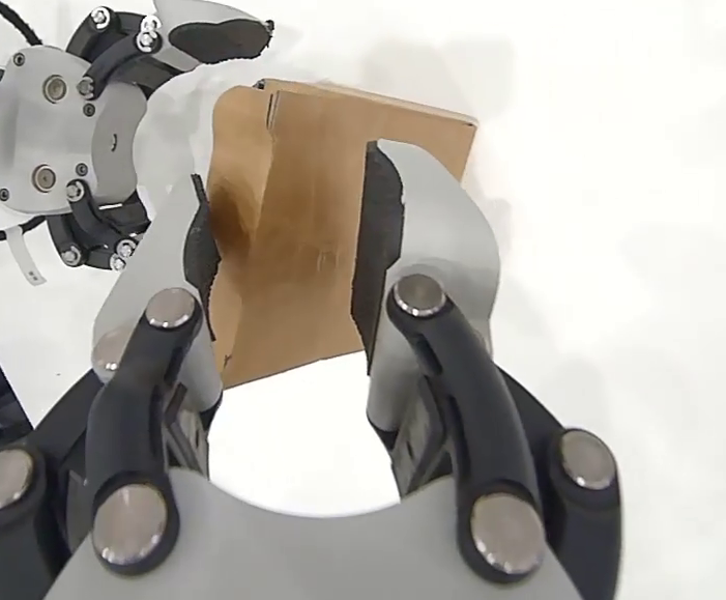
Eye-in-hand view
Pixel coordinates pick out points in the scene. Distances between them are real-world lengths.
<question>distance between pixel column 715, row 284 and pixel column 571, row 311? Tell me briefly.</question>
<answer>About 2.5 inches apart.</answer>
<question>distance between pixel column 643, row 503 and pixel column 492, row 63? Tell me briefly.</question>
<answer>About 9.2 inches apart.</answer>
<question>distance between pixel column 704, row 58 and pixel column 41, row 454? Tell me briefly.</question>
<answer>About 10.4 inches apart.</answer>
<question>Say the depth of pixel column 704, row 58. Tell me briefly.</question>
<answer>It's 8.0 inches away.</answer>
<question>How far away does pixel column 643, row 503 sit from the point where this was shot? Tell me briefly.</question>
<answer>I'd say 11.1 inches.</answer>
